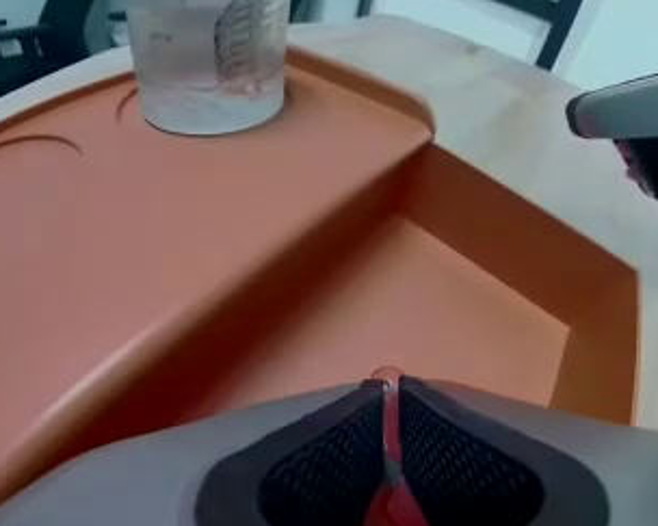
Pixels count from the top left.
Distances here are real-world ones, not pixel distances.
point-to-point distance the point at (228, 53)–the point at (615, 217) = 0.352m
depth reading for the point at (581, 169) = 0.298m
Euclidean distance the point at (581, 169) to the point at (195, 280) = 0.401m
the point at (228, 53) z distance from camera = 0.098m
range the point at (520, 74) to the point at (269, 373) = 0.709m
